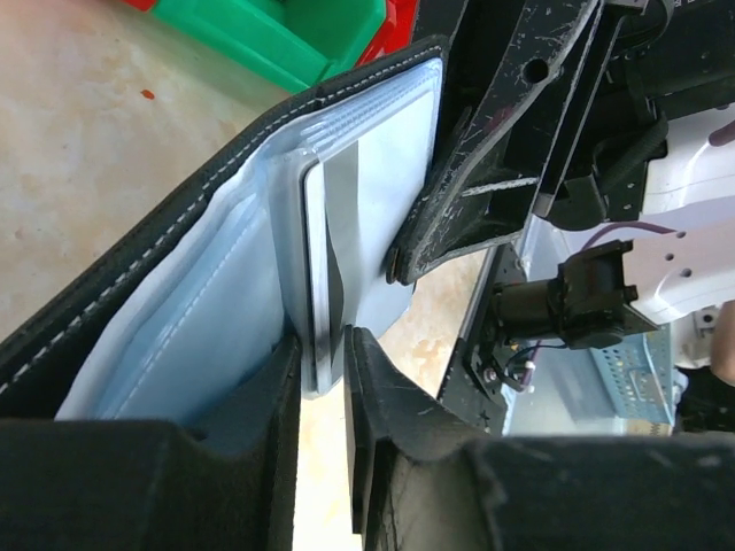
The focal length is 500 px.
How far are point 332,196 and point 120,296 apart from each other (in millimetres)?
52

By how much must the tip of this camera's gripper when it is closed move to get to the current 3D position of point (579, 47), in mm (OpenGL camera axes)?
(84, 98, -26)

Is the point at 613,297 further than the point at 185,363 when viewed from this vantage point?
Yes

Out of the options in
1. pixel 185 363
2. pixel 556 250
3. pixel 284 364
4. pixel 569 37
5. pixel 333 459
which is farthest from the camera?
pixel 556 250

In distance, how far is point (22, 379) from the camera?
65 millimetres

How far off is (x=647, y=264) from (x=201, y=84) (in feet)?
1.273

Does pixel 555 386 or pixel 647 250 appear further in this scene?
pixel 555 386

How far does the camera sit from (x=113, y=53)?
0.234 m

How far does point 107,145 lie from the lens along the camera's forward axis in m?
0.226

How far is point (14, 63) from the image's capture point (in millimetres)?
197

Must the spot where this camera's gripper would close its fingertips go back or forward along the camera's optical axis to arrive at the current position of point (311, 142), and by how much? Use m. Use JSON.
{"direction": "back", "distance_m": 0.044}

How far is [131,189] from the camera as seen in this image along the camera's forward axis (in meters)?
0.233

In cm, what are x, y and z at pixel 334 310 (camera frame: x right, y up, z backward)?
(-0.9, -0.9, -13.2)

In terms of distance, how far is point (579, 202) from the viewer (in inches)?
11.86

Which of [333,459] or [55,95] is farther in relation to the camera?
[333,459]

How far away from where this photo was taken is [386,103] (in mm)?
122

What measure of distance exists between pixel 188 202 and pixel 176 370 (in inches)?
1.19

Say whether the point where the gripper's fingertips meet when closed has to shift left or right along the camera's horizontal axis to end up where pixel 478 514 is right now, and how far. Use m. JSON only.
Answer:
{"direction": "right", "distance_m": 0.019}

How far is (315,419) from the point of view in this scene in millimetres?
315

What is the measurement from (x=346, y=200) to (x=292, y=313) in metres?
0.031

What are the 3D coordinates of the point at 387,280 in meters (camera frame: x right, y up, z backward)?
(0.006, -0.002, -0.156)

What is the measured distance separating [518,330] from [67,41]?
0.458m

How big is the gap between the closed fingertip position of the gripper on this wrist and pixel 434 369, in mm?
309

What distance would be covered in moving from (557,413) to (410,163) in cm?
62.8

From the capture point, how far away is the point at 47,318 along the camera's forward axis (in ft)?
0.227

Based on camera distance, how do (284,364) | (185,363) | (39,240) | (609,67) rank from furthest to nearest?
(609,67) > (39,240) > (284,364) > (185,363)

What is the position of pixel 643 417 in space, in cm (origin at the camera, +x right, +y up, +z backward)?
(48.1, -24.8, -90.1)
